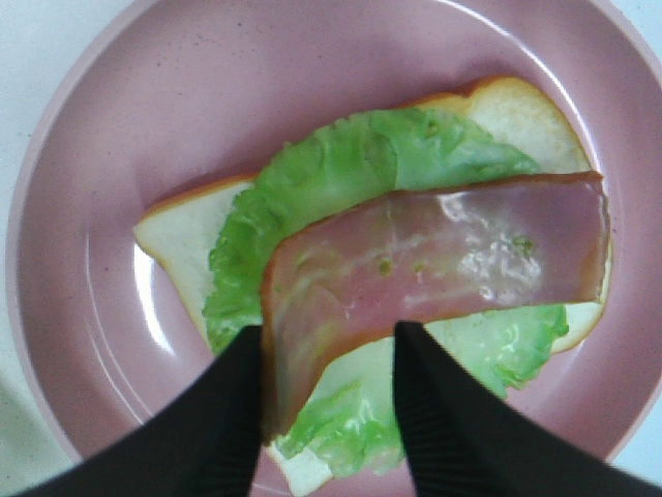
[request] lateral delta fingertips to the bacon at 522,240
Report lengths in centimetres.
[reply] 5.8 centimetres right
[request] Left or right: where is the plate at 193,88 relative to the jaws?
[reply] Left
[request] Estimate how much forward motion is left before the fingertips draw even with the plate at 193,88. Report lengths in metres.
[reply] 0.060 metres
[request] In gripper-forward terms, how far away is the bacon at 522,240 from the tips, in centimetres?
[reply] 3.7 centimetres
